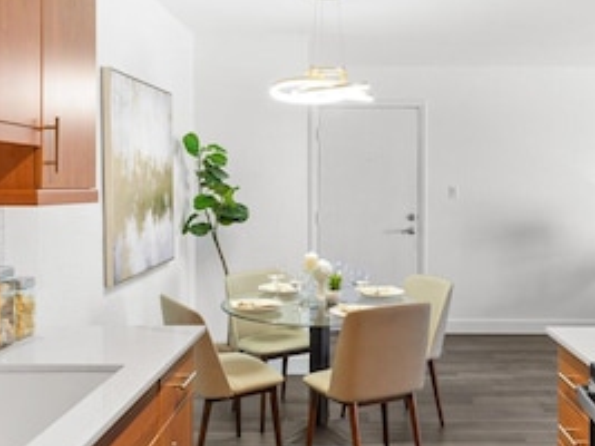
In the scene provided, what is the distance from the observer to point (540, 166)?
6658 mm

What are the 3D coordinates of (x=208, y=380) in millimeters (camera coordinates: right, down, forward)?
(-385, 685, 3459)

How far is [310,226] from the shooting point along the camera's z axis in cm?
582

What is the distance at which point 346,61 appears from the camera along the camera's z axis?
641cm

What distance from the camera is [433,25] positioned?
5.07m

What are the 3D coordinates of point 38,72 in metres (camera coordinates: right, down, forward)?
(-0.72, -0.43, 2.19)

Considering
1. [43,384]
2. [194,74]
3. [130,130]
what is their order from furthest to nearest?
[194,74], [130,130], [43,384]

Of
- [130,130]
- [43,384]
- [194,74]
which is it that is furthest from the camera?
[194,74]

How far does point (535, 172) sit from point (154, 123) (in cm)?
364

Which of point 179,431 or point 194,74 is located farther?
point 194,74

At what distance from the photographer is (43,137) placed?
2220 mm

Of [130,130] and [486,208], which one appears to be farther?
[486,208]

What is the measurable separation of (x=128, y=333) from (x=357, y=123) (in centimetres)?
429

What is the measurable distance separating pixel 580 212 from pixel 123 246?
4.37 metres

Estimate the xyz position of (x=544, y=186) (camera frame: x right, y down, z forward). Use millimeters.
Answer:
(2193, -330, 6658)

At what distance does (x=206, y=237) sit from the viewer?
5740 millimetres

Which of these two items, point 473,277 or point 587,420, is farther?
point 473,277

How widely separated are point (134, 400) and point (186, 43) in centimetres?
396

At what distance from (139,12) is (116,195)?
110 centimetres

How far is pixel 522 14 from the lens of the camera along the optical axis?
470 cm

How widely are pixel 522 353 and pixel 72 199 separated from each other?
14.6 ft

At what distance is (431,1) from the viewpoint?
14.4 feet

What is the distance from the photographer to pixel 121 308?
3.90m
